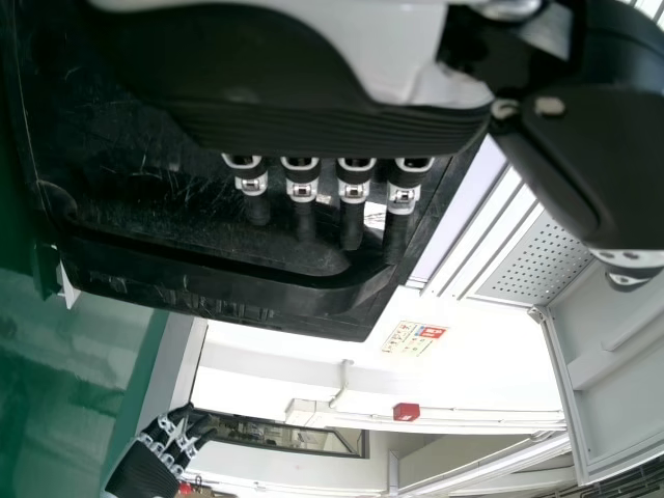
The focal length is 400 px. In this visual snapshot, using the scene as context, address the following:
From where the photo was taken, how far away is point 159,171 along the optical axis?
0.614 ft

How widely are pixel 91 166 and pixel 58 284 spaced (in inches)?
5.87

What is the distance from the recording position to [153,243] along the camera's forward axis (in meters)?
0.218

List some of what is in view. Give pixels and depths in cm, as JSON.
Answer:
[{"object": "handle", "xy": [229, 274], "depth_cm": 22.4}]

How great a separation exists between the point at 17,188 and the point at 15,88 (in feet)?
0.242

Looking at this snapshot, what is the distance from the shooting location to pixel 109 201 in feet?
0.648

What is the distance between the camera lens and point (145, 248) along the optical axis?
0.217 metres

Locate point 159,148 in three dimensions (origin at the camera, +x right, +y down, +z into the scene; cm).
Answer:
(-8.8, -4.5, 17.9)

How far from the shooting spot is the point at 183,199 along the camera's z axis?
19.9 cm

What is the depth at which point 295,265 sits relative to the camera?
8.96 inches

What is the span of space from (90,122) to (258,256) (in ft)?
0.377

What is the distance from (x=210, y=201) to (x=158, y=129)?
0.046 m

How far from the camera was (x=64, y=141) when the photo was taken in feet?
0.559

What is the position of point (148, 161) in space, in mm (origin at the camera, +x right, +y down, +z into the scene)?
(-96, -40, 183)

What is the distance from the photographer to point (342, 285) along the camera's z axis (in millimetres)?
226
